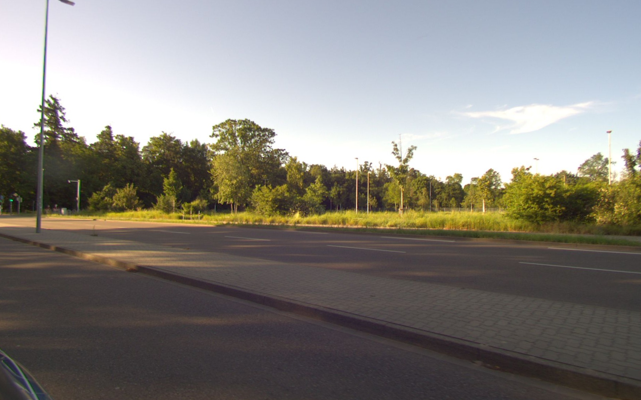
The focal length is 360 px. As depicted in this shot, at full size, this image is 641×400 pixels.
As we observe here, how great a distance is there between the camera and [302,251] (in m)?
10.9

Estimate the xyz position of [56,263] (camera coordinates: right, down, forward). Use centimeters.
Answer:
(-676, 158, 909)

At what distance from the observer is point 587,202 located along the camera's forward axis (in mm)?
19326

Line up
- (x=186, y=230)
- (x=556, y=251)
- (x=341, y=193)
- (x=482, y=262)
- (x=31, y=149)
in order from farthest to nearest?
(x=31, y=149)
(x=341, y=193)
(x=186, y=230)
(x=556, y=251)
(x=482, y=262)

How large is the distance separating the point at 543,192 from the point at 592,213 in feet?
7.73

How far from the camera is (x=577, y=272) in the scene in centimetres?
718

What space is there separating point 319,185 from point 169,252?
4612 centimetres

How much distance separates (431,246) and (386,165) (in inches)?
593

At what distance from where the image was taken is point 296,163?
3365cm

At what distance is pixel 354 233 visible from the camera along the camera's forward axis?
1659 cm

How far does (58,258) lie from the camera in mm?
9838

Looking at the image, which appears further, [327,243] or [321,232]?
[321,232]

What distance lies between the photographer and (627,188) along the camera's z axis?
58.4 feet

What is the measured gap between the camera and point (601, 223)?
17.1m

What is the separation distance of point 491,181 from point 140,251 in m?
55.3

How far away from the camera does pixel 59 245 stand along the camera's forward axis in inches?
480

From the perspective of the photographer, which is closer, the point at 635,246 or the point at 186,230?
the point at 635,246

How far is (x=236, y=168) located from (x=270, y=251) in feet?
81.6

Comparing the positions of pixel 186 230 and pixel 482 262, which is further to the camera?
pixel 186 230

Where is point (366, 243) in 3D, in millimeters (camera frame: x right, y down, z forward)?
(1583, 1461, 12644)

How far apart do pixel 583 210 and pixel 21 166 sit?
96.3m

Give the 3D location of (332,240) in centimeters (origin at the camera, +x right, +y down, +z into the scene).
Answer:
(45, 148, 1352)

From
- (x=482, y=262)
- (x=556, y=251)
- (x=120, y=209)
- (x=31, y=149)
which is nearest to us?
(x=482, y=262)
